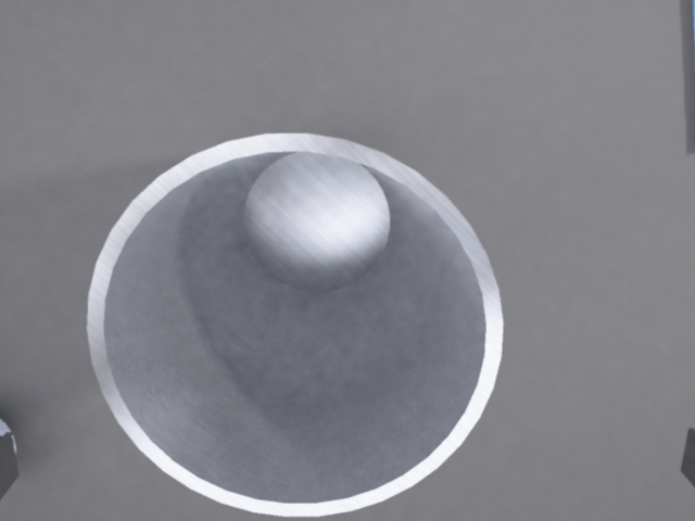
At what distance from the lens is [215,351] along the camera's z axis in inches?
6.29

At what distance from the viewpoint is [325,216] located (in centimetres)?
20.6

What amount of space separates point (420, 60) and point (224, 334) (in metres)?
0.102

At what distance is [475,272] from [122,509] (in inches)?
7.62

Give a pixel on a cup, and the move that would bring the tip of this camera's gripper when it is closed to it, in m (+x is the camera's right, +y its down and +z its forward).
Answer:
(294, 325), offset (-0.017, -0.008, 0.102)

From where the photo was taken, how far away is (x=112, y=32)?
0.193 meters

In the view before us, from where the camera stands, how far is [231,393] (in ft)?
0.500

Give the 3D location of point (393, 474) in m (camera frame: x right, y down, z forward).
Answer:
(0.009, 0.043, 0.128)

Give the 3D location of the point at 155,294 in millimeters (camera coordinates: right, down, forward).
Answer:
(-42, 8, 139)

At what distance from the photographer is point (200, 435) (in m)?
0.135

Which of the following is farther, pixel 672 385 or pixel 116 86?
pixel 672 385

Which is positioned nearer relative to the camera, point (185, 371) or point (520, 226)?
point (185, 371)

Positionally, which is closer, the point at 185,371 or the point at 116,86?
the point at 185,371

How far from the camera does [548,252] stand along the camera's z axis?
21.4cm

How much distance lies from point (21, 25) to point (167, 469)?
0.146m

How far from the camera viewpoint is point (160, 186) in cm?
10.9

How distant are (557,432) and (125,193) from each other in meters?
0.174

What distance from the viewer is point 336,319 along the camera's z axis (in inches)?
7.68
